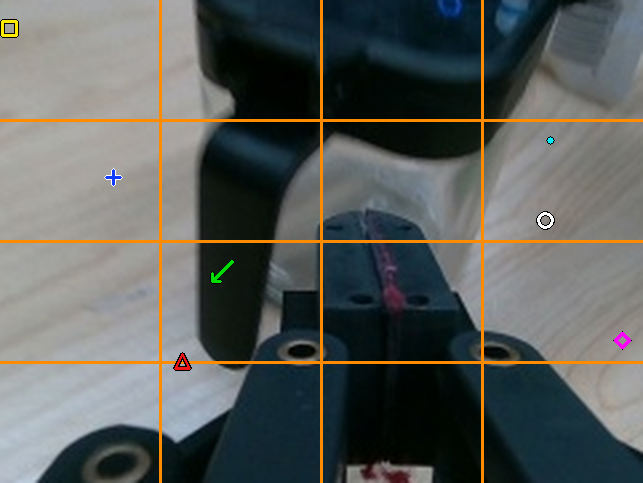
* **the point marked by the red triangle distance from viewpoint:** 157 mm
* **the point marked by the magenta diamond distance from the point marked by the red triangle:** 130 mm
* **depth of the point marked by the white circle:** 214 mm
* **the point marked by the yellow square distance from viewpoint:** 280 mm
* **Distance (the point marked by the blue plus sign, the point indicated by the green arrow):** 95 mm
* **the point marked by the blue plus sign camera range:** 209 mm
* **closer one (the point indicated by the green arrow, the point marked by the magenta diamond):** The point indicated by the green arrow
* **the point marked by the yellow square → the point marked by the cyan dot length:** 264 mm
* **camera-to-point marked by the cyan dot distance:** 252 mm
